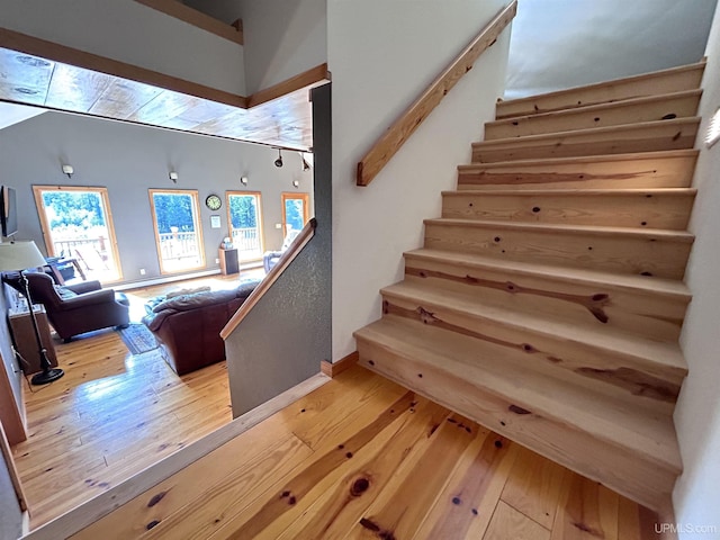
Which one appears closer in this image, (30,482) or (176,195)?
(30,482)

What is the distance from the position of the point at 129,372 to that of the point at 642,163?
4.83m

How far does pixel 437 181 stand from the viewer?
1975mm

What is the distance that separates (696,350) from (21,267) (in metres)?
4.30

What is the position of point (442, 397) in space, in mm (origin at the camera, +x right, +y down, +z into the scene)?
(366, 565, 1287)

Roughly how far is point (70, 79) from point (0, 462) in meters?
1.96

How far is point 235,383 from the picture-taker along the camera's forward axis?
2.33 m

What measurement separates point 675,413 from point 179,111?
271cm

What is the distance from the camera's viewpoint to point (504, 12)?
2.24 m

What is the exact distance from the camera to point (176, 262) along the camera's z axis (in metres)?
6.99

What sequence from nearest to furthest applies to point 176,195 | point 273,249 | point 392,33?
point 392,33, point 176,195, point 273,249

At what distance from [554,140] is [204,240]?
7388mm

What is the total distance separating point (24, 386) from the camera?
3.03 meters

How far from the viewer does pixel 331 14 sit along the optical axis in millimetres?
1179

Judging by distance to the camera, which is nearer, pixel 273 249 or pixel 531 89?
pixel 531 89

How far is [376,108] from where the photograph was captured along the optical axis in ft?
4.74

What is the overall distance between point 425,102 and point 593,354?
4.66 feet

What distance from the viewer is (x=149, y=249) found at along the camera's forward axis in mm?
6473

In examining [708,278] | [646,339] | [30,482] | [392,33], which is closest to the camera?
[708,278]

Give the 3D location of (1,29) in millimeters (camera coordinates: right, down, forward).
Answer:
(-1318, -883, 1069)

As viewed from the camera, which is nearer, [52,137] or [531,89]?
[531,89]

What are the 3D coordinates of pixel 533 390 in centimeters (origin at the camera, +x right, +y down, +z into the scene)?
(67, 47, 112)

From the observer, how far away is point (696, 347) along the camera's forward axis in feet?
2.89
